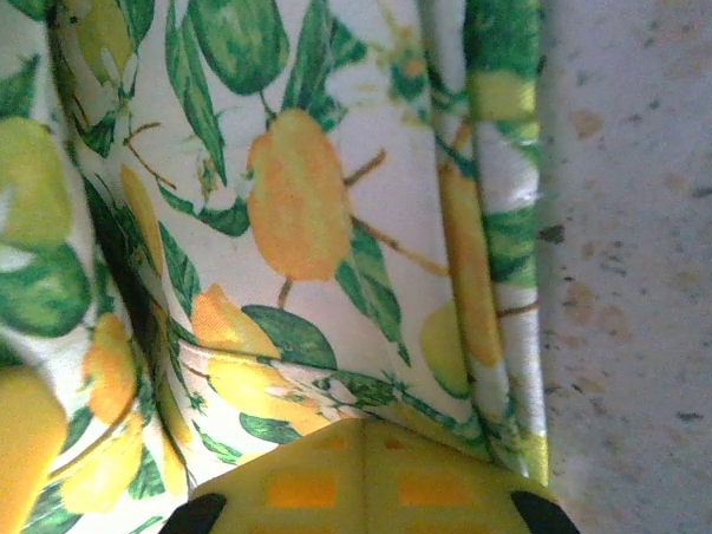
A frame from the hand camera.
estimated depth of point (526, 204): 50 millimeters
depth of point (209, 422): 122 millimeters
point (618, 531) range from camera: 59 millimeters
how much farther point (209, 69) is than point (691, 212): 32 millimeters
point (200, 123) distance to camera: 79 millimeters
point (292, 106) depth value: 64 millimeters
